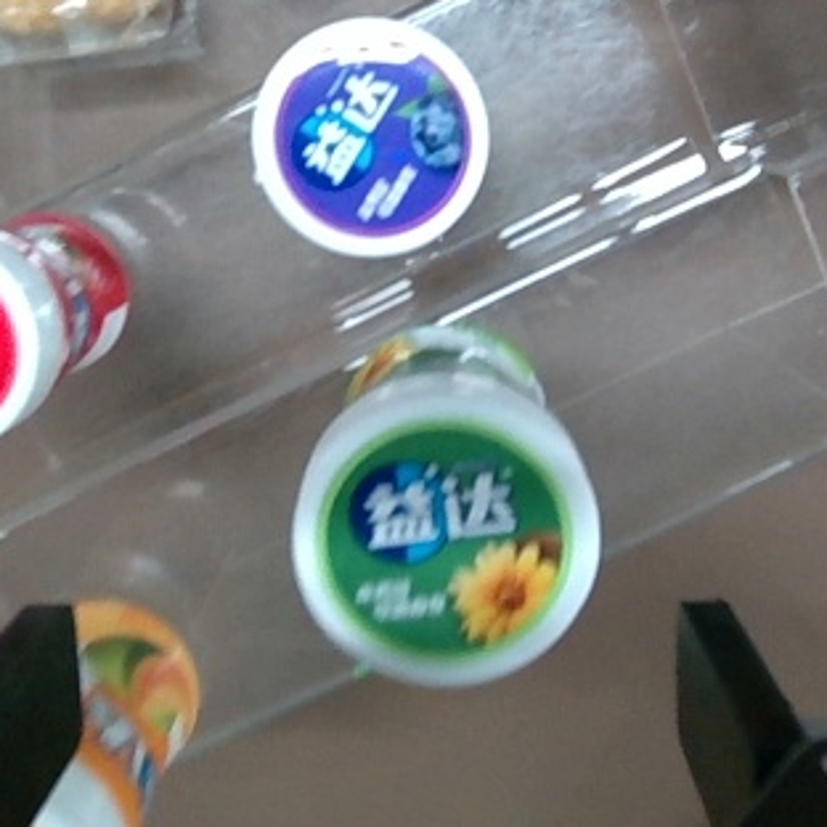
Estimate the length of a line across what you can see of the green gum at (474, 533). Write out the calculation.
Physical size ~ 5.6 cm
Edges: (326, 428), (581, 609)
Apparent size = sqrt((581 - 326)**2 + (609 - 428)**2) = 313 px
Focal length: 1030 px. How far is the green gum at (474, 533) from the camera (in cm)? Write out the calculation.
Distance = focal length * physical size / apparent size = 1030 * 5.6 / 313 = 18.4 cm
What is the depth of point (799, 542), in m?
0.422
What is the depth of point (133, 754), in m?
0.222
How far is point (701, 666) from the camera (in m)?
0.123
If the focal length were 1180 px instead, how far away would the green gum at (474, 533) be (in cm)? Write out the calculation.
Distance = focal length * physical size / apparent size = 1180 * 5.6 / 313 = 21.1 cm
